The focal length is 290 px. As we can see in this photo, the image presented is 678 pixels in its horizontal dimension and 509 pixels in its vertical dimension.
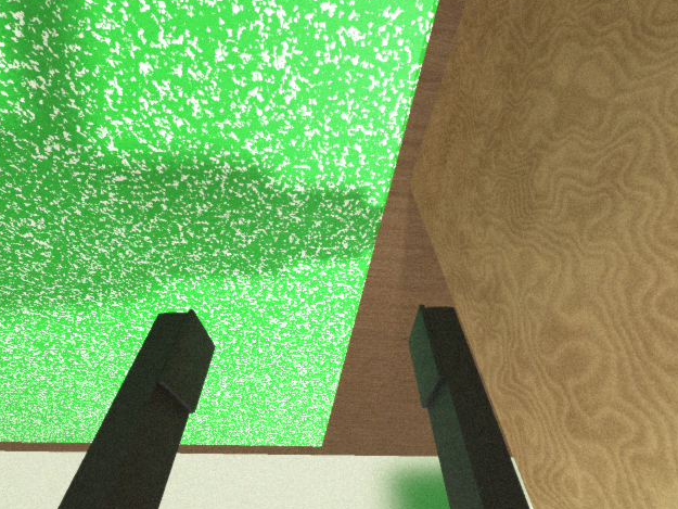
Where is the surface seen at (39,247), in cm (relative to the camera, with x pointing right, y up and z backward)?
(-15.3, 0.3, -14.5)

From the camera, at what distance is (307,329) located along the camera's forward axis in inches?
7.90

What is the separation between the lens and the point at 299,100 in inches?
3.96

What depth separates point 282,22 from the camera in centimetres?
8.6

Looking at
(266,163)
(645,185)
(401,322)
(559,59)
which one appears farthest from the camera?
(401,322)

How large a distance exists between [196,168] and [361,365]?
2017 millimetres

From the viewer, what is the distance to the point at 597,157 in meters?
0.34

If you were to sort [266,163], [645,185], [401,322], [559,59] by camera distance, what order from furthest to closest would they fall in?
[401,322] → [559,59] → [645,185] → [266,163]

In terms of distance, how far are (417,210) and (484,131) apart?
0.53m

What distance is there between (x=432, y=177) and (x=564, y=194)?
0.46 metres

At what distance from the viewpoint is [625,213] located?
302 mm

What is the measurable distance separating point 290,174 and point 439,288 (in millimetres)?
1408

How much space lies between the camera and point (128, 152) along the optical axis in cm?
11.2

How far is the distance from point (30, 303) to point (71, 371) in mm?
98

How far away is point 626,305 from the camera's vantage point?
0.968 ft

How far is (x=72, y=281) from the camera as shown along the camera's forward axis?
16.3 centimetres

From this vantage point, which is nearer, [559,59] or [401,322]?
[559,59]

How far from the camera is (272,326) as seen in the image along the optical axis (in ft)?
0.65

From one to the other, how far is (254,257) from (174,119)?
72 mm

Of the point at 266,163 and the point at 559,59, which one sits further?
the point at 559,59

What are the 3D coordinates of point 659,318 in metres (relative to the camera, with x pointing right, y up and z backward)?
(0.294, -0.059, -0.267)

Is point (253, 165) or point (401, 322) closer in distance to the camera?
point (253, 165)

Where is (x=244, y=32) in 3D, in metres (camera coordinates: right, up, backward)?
(-0.029, 0.068, -0.087)
